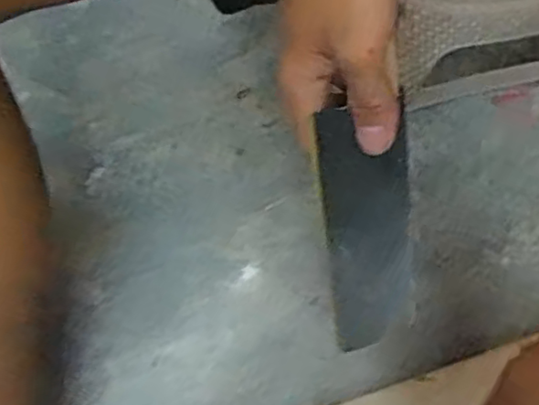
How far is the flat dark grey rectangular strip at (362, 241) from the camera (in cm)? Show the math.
Edges: (344, 105), (363, 347)
True size ~ 14.0 cm
Size in pixels = sqrt((363 - 344)**2 + (347 - 105)**2) = 243 px
Focal length ~ 640 px
Depth = focal length * true size / size in pixels = 640 * 14.0 / 243 = 36.9 cm
